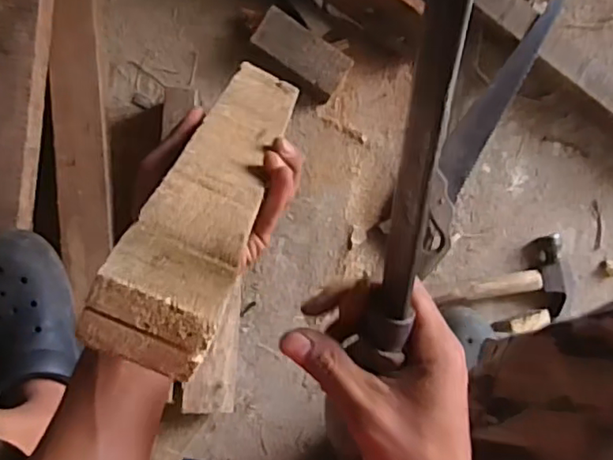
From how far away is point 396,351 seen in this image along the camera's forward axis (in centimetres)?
30.3

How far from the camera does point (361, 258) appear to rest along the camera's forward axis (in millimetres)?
790

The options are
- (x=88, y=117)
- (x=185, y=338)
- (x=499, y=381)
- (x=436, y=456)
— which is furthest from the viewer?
(x=88, y=117)

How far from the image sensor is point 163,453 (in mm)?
727

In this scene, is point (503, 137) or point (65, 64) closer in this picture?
point (65, 64)

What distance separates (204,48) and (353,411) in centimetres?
60.3

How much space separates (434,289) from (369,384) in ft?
1.68

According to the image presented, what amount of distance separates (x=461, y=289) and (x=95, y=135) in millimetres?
507

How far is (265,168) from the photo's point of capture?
0.38 metres

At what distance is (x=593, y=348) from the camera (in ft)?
1.28

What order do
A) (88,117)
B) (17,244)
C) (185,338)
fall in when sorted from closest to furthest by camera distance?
1. (185,338)
2. (17,244)
3. (88,117)

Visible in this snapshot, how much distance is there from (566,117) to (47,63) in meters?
0.70

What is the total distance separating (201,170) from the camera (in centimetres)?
35.2

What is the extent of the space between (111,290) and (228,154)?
0.15 metres

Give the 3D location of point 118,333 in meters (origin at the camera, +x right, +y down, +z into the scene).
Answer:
(-0.084, 0.047, 0.261)

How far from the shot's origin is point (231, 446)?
2.449 feet

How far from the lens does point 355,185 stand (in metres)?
0.79

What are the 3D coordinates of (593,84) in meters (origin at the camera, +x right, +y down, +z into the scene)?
(0.392, -0.198, 0.794)

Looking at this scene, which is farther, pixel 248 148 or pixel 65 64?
pixel 65 64

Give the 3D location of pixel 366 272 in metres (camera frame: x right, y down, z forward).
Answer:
(0.081, 0.058, 0.794)

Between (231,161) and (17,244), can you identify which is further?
(17,244)

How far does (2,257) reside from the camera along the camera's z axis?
59.1 centimetres

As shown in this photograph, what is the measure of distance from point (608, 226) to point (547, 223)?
0.09 m
